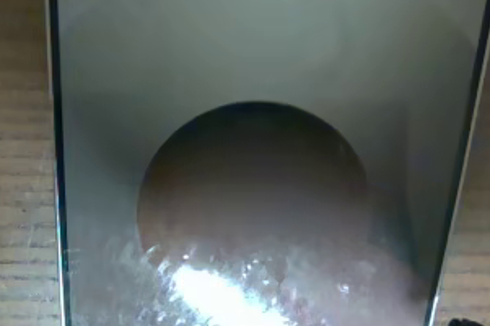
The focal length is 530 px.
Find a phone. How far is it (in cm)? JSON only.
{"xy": [269, 56], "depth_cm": 10.1}
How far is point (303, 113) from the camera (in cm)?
10.3
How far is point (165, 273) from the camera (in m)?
0.11
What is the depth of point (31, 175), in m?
0.11
